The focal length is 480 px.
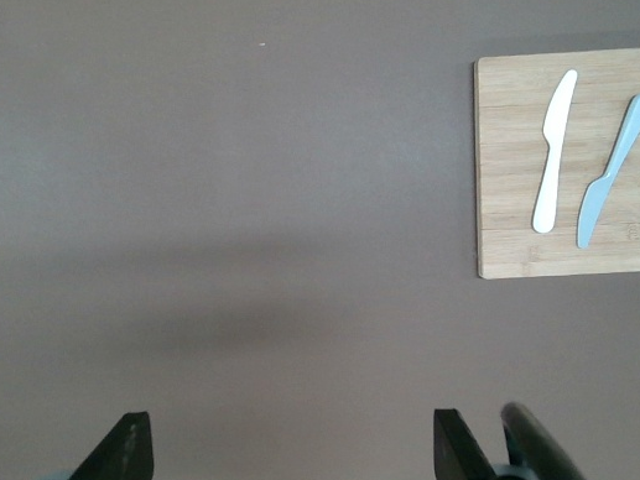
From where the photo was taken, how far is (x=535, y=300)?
0.54 metres

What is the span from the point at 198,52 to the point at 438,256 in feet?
1.13

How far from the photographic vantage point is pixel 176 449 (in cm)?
56.9

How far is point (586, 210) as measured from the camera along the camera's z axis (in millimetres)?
515

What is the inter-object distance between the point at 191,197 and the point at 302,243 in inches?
5.29

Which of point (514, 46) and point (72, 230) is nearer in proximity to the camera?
point (514, 46)

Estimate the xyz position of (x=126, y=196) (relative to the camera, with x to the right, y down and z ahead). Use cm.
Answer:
(-21.7, -4.9, 53.8)

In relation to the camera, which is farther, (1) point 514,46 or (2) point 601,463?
(2) point 601,463

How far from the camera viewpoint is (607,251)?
520mm

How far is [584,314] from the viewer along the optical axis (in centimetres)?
53.7

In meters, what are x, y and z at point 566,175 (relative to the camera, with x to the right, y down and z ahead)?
(0.266, -0.070, 0.512)

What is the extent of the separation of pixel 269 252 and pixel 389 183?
154 millimetres

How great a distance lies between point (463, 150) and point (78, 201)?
0.43 metres

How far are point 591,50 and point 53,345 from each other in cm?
68.7

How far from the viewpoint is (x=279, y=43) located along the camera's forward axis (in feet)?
1.69

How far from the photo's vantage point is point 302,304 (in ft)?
1.79

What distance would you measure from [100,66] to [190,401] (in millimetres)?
392

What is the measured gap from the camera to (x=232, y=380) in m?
0.56

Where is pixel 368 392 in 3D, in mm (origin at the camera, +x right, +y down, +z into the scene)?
(56, 178, 554)

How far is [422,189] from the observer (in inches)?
20.75
